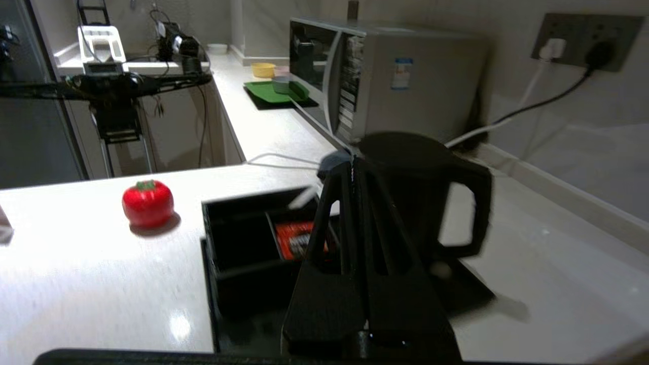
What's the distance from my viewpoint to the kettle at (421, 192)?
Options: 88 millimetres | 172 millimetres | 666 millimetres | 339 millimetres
339 millimetres

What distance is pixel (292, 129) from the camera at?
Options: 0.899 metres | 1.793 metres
0.899 metres

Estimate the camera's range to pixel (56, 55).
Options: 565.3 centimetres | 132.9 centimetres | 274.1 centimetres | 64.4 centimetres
132.9 centimetres

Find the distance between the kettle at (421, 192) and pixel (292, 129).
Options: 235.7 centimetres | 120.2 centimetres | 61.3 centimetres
61.3 centimetres

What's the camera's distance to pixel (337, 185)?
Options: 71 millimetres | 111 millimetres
111 millimetres

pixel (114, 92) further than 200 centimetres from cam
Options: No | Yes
No

